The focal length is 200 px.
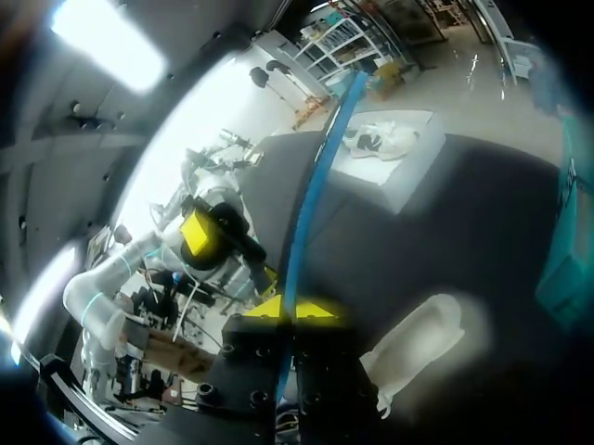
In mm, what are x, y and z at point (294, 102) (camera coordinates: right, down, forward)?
(94, -2936, 4052)

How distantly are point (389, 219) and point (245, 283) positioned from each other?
5.894ft

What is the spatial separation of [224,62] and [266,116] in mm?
1781

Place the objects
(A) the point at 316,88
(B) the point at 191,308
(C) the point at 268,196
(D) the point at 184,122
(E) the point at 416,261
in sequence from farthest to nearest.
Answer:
(A) the point at 316,88, (D) the point at 184,122, (B) the point at 191,308, (C) the point at 268,196, (E) the point at 416,261

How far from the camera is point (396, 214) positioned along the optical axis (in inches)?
16.38

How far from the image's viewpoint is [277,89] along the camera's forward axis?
12.413 ft

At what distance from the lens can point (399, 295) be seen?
31.3cm

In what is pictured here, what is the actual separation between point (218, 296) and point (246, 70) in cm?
465.5

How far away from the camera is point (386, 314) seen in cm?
31.0

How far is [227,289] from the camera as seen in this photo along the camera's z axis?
191.7 cm

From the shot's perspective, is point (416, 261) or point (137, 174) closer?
point (416, 261)

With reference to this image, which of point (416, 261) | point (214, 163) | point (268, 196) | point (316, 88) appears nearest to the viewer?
point (416, 261)

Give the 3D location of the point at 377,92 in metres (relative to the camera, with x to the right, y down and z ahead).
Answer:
(1.281, -1.963, 2.206)

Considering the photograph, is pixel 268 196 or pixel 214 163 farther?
pixel 214 163

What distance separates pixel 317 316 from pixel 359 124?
669mm

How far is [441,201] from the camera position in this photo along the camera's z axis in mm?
334

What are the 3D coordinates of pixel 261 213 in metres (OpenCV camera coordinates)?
(-0.157, -0.059, 1.034)

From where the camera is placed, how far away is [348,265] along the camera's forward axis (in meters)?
0.45

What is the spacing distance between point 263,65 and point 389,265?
5003mm

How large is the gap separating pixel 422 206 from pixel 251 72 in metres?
4.65

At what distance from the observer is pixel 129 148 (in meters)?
3.00

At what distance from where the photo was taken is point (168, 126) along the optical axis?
3.27 meters
